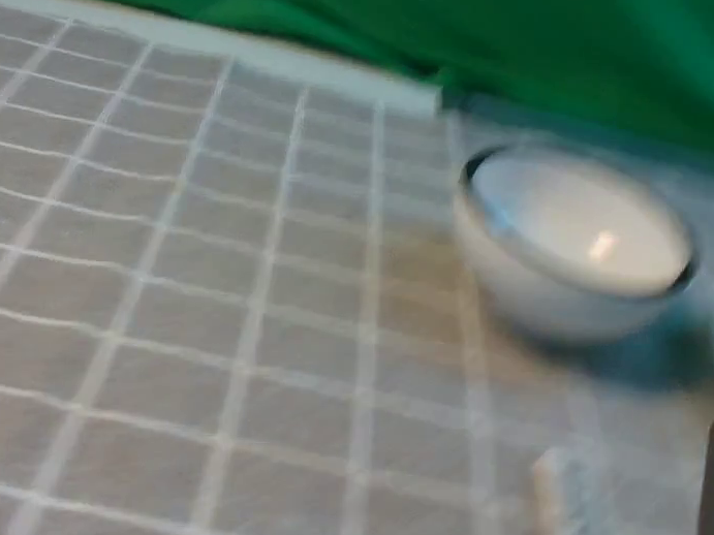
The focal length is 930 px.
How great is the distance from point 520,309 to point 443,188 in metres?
0.129

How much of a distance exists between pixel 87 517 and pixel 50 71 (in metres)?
0.292

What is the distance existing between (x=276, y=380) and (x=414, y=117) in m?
0.274

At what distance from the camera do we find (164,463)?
0.990 ft

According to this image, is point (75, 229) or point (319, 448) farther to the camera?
point (75, 229)

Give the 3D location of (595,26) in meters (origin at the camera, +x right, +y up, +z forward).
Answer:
(0.162, 0.164, 0.621)

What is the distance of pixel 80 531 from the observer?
273 millimetres

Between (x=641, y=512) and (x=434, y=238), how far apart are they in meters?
0.172

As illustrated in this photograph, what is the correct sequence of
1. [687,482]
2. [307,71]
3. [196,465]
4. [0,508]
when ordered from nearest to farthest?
[0,508] < [196,465] < [687,482] < [307,71]

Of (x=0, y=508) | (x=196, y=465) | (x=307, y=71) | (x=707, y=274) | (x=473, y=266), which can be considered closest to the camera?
(x=0, y=508)

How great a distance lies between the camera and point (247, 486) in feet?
0.995

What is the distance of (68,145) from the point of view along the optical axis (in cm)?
44.2

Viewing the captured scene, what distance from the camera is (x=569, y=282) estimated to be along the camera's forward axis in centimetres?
36.8

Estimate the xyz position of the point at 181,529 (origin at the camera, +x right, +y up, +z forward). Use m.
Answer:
(-0.052, -0.078, 0.283)

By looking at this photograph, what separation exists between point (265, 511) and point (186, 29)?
38.0cm

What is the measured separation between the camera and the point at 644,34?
621 millimetres

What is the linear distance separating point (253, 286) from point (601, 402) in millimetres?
155

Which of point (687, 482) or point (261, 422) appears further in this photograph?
point (687, 482)

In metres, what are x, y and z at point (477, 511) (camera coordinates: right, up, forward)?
(0.042, -0.085, 0.323)

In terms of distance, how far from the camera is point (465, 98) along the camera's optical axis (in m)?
0.624

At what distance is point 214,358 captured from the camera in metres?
0.348

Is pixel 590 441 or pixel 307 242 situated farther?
pixel 307 242

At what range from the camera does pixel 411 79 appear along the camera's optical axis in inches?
24.61
